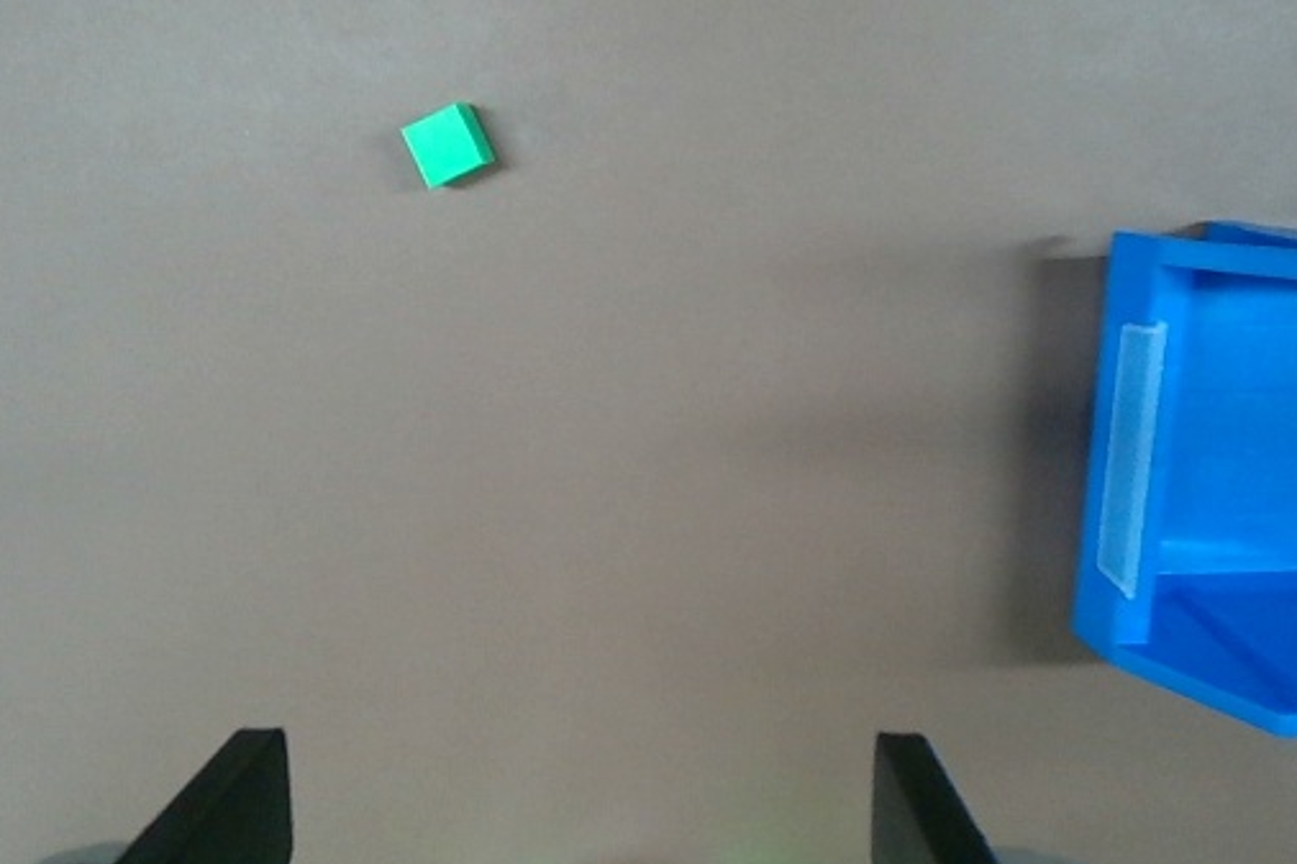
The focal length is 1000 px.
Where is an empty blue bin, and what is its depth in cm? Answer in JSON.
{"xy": [1282, 485], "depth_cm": 60.1}
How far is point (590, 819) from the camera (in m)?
0.686
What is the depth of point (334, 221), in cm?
57.6
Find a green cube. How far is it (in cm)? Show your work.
Pixel: (449, 144)
Opposite edges: (417, 163), (485, 128)
Apparent size = √((485 − 417)² + (163 − 128)²) = 76 px
Physical size ≈ 4.2 cm
Depth = focal length × physical size ÷ apparent size = 1000 × 4.2 ÷ 76 = 55.3 cm
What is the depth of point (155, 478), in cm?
62.4
